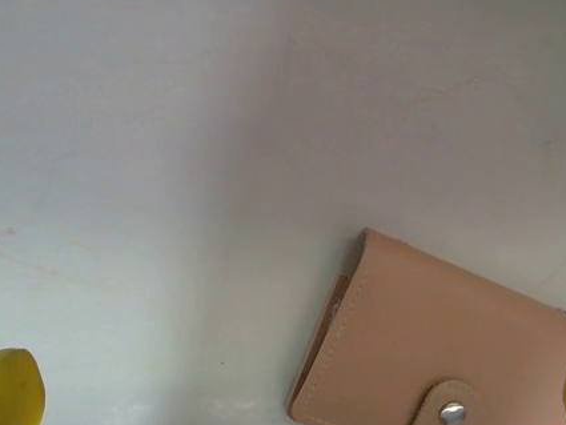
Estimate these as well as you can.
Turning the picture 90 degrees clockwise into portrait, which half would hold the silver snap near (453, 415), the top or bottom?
Bottom

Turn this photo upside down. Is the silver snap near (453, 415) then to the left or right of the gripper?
Left

